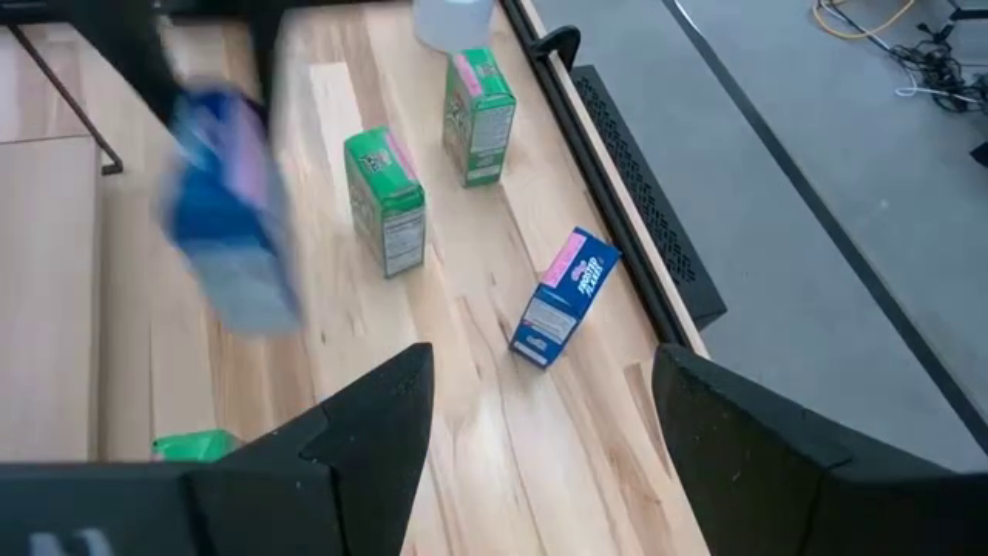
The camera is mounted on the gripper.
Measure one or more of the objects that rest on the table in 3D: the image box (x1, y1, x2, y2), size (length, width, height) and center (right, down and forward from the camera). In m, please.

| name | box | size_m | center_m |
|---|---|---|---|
| green cereal box | [344, 127, 426, 278] | [0.075, 0.047, 0.129] | [-0.097, -0.055, 0.446] |
| green cereal box | [443, 48, 516, 187] | [0.073, 0.046, 0.125] | [-0.022, -0.149, 0.509] |

